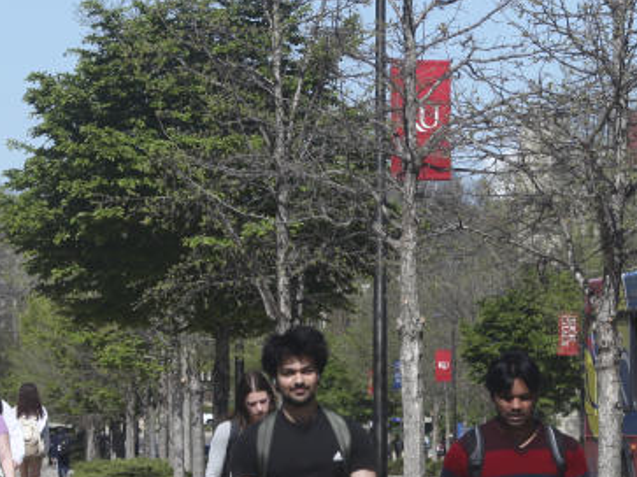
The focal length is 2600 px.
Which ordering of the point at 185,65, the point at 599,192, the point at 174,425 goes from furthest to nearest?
the point at 174,425 → the point at 185,65 → the point at 599,192

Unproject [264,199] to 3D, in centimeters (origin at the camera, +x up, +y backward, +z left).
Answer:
(49, -3253, 68)

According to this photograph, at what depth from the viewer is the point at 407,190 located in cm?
2321

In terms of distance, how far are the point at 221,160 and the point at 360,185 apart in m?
5.92

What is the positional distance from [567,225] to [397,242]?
345 cm

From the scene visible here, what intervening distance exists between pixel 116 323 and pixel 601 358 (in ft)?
63.7

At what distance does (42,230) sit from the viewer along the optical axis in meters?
36.7

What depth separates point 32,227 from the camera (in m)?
36.6

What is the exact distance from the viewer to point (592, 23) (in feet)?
61.7

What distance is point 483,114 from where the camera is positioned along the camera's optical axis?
20218mm

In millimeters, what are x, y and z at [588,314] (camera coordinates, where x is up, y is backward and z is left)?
(-730, -24757, -2585)

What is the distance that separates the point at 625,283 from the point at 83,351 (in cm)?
3489

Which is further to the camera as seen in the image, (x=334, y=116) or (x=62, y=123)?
(x=62, y=123)

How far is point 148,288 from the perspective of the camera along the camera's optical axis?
3586cm

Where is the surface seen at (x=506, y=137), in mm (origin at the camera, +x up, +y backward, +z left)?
(795, -20388, -1474)

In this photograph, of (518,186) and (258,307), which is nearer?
(518,186)

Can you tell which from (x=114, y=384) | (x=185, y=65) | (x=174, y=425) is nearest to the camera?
(x=185, y=65)

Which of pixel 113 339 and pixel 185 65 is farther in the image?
pixel 113 339

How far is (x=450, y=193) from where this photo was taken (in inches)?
986

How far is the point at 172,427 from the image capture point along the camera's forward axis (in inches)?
1758

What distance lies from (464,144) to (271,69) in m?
9.06

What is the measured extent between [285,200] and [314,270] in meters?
5.25

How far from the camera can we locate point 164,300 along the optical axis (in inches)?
1386
